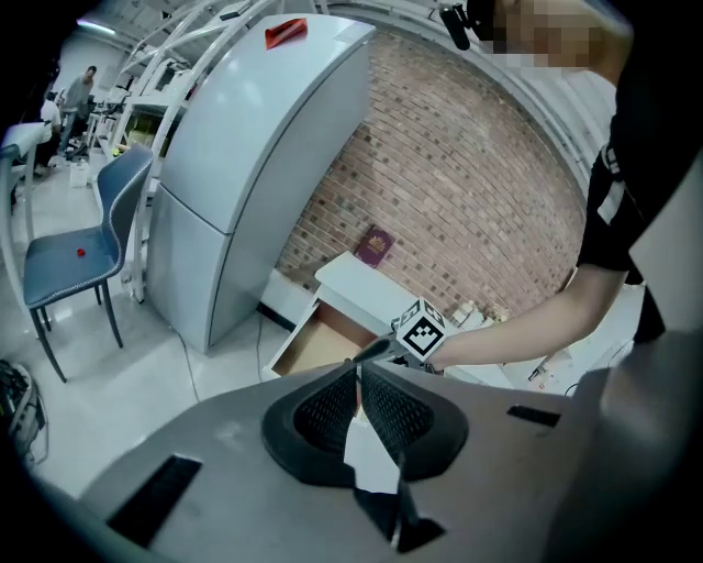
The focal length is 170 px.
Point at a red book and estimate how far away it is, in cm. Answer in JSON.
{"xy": [377, 241], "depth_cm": 93.7}
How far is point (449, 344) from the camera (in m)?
0.27
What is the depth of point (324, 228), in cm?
98.4
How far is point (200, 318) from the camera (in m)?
0.55
